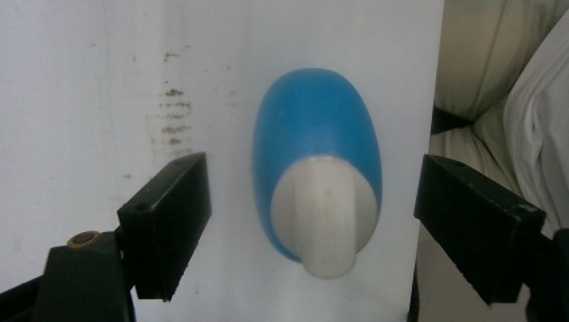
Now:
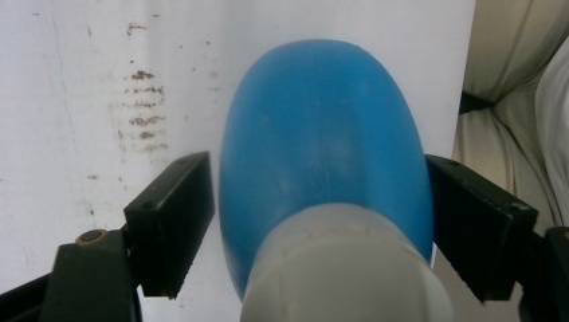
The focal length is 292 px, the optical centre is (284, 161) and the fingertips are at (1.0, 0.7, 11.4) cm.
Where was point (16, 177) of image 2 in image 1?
[64, 176]
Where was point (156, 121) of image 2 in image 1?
[183, 130]
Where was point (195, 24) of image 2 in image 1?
[218, 54]
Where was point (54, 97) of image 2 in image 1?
[101, 109]
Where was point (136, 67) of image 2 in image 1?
[169, 86]
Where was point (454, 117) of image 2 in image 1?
[427, 131]
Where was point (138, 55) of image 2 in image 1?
[172, 77]
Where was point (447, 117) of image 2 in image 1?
[422, 129]
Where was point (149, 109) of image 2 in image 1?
[178, 120]
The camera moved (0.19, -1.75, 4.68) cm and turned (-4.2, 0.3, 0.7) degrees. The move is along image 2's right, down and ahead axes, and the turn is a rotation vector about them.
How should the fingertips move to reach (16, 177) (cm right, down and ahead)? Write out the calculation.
Same point in image 1: (64, 176)
Lens distortion: small
Without the rotation = (64, 176) rotated by (4.2, -0.3, -0.7) degrees = (62, 157)
Shift in x = 62 - 16 = 46 px
Pixels from centre = 62 - 284 = -222 px
Depth = (focal length · move right - pixels from centre · move ahead) / shift = (292 · 0.19 - (-222) · 4.68) / 46 = (55.48 - (-1038.96)) / 46 = 1094.44 / 46 = 23.8 cm
Right of the camera ≈ -22.1 cm
Down from the camera ≈ 1.4 cm
From the fingertips = (right, down, depth) - fingertips = (-22.1, 1.4, 23.8) - (1.0, 0.7, 11.4) = (-23.1, 0.7, 12.4) cm
If I closed now, would that point be between the fingertips? no
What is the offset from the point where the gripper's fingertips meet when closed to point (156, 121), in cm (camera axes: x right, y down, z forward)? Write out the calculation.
Same point in image 1: (183, 130)
Lens distortion: small
Without the rotation = (183, 130) rotated by (4.2, -0.3, -0.7) degrees = (180, 109)
Shift in x = 180 - 156 = 24 px
Pixels from centre = 180 - 284 = -104 px
Depth = (focal length · move right - pixels from centre · move ahead) / shift = (292 · 0.19 - (-104) · 4.68) / 24 = (55.48 - (-486.72)) / 24 = 542.2 / 24 = 22.6 cm
Right of the camera = (x - centre x) · depth / focal length = (156 - 284) · 22.6 / 292 = -9.9 cm
Down from the camera = (y - centre y) · depth / focal length = (121 - 161) · 22.6 / 292 = -3.1 cm
From the fingertips = (right, down, depth) - fingertips = (-9.9, -3.1, 22.6) - (1.0, 0.7, 11.4) = (-10.9, -3.8, 11.2) cm
If I closed now, would that point be between the fingertips? no
